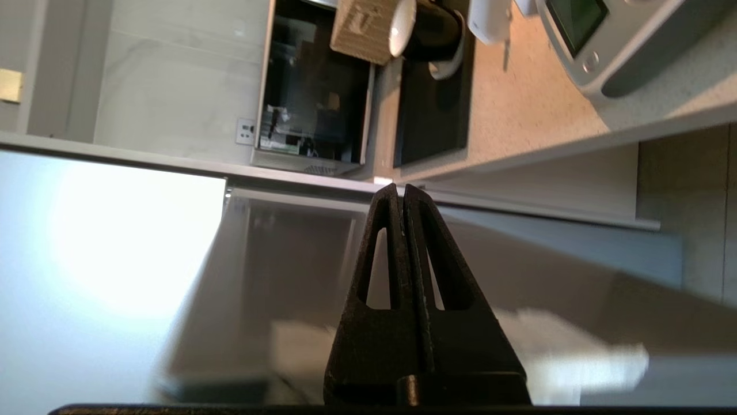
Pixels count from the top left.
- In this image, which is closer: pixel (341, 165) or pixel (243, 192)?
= pixel (243, 192)
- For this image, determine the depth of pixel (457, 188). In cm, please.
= 79.4
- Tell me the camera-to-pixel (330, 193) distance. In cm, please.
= 76.6
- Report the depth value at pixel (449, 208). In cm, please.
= 78.0
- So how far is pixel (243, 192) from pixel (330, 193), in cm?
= 17.0
